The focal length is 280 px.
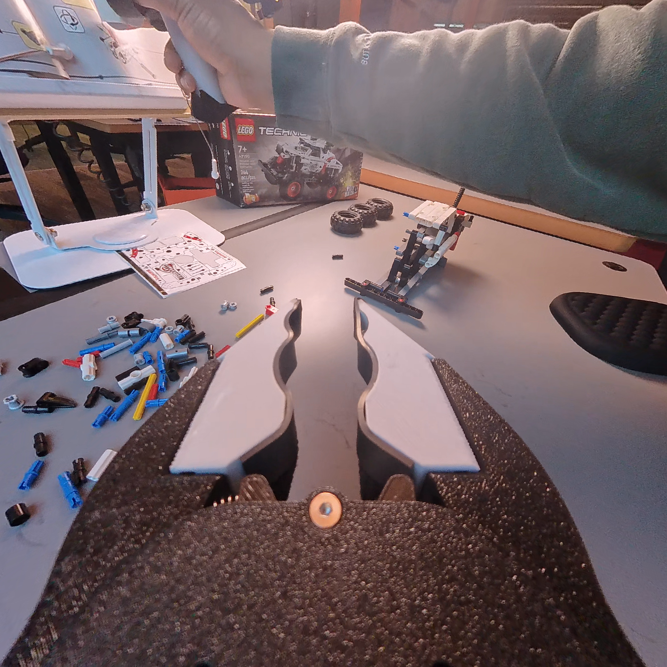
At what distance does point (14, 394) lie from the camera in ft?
0.657

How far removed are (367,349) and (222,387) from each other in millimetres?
50

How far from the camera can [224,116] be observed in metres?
0.304

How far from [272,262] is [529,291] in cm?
35.8

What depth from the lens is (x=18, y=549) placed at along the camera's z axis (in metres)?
0.139

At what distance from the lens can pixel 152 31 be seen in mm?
308

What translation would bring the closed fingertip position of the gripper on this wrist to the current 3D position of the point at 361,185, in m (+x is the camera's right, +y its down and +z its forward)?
(0.073, -0.370, 0.574)

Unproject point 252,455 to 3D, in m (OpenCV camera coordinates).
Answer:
(-0.019, 0.028, 0.065)

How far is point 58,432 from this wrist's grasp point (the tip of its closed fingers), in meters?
0.200

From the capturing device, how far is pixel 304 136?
0.498 m

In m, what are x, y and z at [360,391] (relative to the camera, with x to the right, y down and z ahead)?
(0.023, 0.048, 0.234)

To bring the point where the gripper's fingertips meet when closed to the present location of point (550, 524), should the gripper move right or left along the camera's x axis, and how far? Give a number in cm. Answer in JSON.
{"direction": "right", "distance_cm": 4.2}

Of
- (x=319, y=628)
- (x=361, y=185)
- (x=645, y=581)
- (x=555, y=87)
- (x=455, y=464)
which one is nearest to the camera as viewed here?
(x=319, y=628)

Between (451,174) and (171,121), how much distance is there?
178.3 cm

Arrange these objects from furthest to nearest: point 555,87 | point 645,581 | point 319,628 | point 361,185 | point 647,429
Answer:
point 361,185
point 647,429
point 555,87
point 645,581
point 319,628

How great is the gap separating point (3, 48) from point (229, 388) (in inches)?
13.35

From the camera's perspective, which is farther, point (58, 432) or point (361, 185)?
point (361, 185)

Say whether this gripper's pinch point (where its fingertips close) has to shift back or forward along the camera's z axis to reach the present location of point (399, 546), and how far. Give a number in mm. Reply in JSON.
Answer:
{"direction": "back", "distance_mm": 105}

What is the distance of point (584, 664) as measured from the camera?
37 mm

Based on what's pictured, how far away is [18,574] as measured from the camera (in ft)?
0.435

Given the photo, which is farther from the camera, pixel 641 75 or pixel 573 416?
pixel 573 416

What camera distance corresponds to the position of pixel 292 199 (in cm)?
55.6

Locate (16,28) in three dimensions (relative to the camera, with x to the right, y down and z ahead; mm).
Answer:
(-244, -235, 216)

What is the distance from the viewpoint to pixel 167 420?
73 mm

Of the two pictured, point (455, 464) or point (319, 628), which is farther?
point (455, 464)

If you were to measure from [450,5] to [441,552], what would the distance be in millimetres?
5917

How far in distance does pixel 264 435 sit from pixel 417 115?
0.281 m
